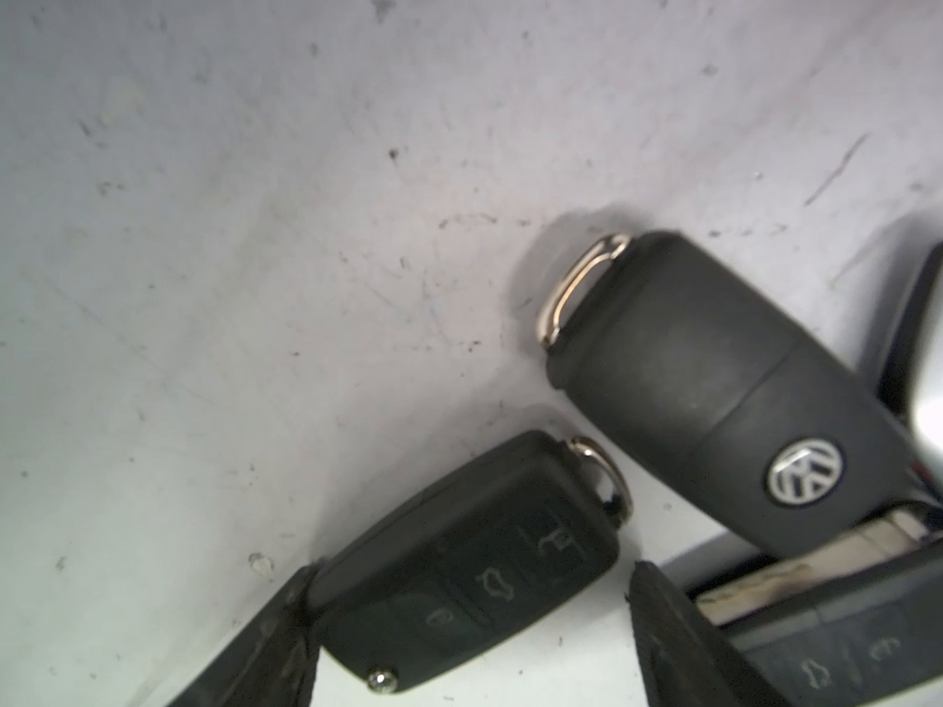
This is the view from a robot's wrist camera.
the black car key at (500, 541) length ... 68 millimeters
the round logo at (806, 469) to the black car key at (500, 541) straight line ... 54 millimeters
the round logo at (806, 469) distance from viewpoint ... 67 millimeters
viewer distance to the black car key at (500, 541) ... 73 millimeters
